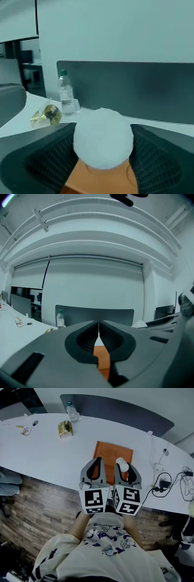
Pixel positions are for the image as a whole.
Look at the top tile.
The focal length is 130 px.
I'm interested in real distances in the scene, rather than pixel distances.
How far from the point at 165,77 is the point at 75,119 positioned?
430 mm

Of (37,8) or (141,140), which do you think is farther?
(37,8)

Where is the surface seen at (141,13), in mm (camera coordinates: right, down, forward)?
(239, -433, 597)

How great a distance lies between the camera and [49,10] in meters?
0.904

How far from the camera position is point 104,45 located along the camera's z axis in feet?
2.567

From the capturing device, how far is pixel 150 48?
65.3 cm

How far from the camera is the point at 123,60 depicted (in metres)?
0.759

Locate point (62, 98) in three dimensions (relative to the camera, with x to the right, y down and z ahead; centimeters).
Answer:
(-16.2, 1.1, 63.6)

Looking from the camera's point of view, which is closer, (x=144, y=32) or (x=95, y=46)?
(x=144, y=32)

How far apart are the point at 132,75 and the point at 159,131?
0.441 m

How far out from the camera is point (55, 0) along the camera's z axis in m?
0.836

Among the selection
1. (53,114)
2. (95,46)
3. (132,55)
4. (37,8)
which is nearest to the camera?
(53,114)

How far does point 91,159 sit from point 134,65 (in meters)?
0.442

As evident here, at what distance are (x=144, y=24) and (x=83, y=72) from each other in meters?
0.413

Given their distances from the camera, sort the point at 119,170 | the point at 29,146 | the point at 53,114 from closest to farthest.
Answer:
the point at 29,146
the point at 119,170
the point at 53,114

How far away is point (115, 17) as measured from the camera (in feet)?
2.211

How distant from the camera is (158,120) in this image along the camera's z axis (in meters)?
0.541

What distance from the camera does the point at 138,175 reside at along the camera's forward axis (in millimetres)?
96

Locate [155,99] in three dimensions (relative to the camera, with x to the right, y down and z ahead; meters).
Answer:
(0.225, 0.017, 0.504)

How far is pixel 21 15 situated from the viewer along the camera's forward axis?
3.644 feet

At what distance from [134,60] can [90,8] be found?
43.6 cm

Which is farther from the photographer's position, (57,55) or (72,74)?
(57,55)

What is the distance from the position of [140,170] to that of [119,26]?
752 mm
